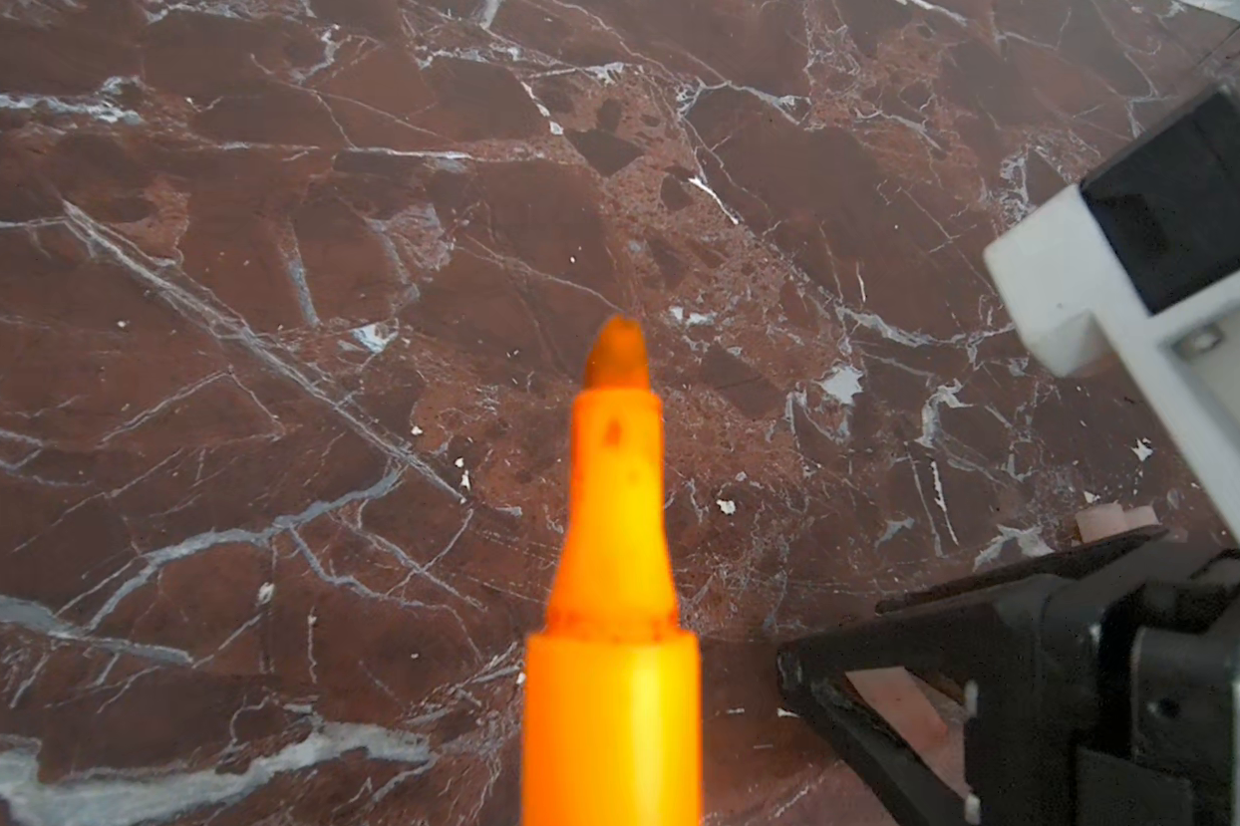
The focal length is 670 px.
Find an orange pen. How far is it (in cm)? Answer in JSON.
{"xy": [612, 716], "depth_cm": 5.1}
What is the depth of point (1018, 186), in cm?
36.1
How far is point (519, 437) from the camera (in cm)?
21.0
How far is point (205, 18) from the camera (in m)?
0.238
